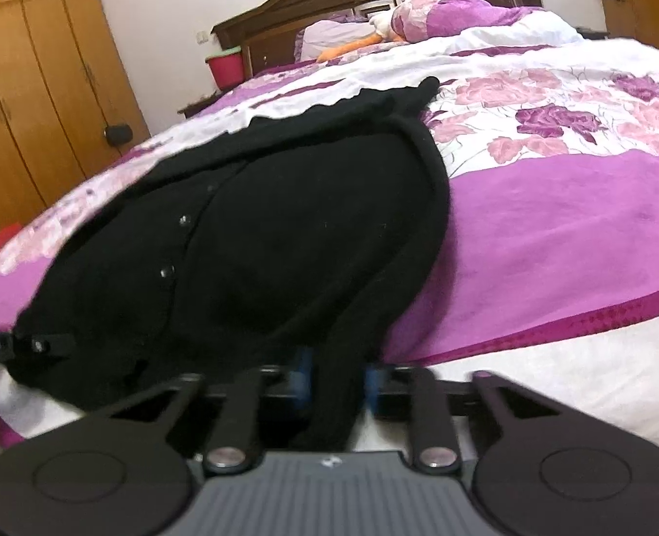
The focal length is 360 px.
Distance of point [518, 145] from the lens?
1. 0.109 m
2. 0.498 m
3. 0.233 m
3.
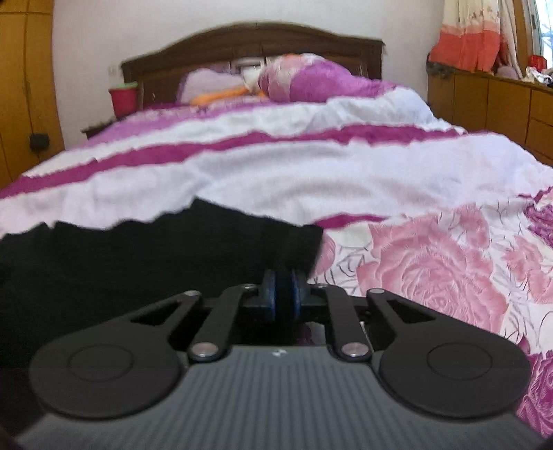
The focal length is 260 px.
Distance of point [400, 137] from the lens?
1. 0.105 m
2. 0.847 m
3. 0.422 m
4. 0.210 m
3.
